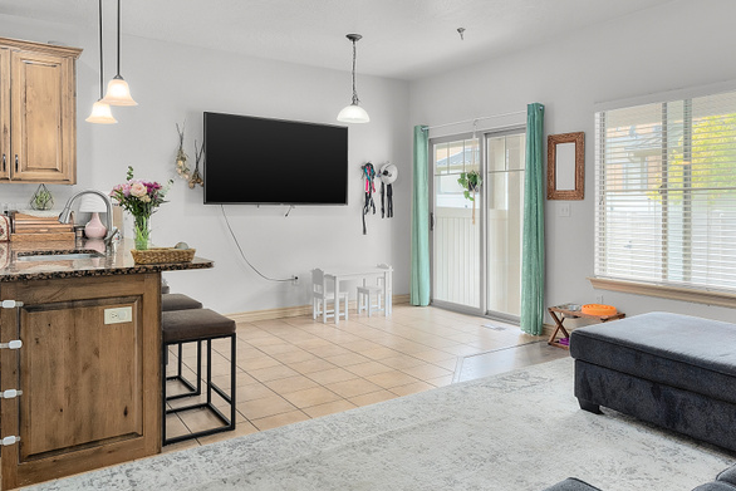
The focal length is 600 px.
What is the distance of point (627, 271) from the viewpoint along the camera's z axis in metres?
4.64

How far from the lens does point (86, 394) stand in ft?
9.15

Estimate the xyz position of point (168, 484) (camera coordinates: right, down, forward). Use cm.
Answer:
(-83, 100, 265)

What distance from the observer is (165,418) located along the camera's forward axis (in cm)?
332

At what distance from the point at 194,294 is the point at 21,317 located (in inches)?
127

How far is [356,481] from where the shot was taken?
2614mm

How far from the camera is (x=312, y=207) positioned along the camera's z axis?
653 cm

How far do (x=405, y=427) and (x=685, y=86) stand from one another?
3.12 meters

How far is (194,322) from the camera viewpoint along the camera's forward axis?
3257 millimetres

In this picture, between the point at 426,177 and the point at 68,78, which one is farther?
the point at 426,177

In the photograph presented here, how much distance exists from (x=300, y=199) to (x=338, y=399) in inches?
119

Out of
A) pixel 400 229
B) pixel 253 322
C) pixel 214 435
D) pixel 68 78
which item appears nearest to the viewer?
pixel 214 435

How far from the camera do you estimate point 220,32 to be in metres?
5.19

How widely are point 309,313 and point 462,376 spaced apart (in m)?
2.68

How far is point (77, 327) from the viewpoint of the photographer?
2735 millimetres

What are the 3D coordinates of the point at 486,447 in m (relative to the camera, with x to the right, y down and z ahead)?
(0.58, 0.97, 2.92)

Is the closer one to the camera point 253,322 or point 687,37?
point 687,37

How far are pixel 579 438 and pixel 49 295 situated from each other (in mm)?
2550

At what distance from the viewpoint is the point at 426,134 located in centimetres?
682

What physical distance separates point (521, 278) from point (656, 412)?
265cm

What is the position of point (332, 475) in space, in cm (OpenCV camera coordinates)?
(-15, 99, 268)

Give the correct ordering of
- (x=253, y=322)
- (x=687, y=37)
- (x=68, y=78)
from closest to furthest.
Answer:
(x=687, y=37) < (x=68, y=78) < (x=253, y=322)

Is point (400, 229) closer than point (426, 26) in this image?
No
